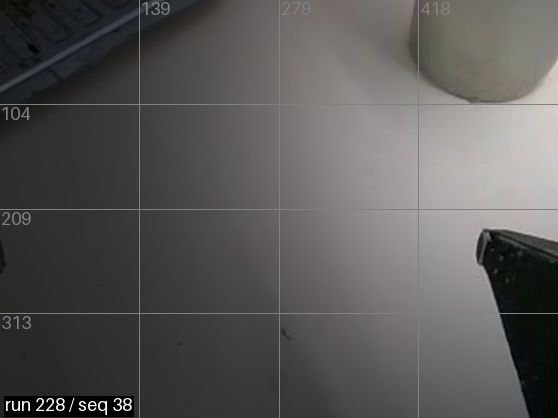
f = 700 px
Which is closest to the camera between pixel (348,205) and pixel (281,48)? pixel (348,205)
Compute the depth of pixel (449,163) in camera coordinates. about 0.233 metres
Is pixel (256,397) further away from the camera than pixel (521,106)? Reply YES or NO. NO
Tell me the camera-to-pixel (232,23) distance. about 0.258 metres
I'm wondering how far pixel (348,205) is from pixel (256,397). about 0.069 metres
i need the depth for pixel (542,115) about 0.248 metres
